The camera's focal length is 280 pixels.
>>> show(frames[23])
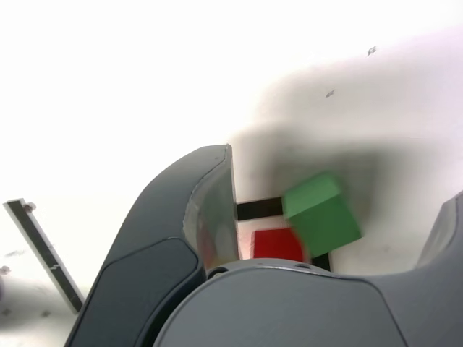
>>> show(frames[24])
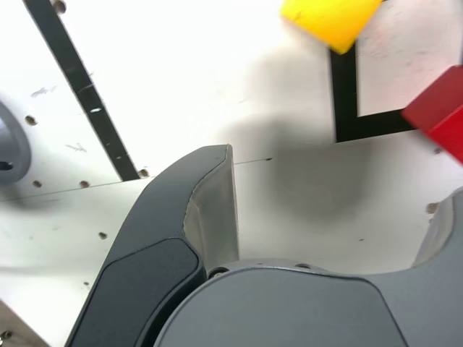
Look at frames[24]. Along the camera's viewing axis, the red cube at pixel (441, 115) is 16 centimeters out.
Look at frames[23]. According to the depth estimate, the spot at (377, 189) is 22 centimeters from the camera.
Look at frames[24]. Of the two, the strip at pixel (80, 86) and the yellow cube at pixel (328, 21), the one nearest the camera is the yellow cube.
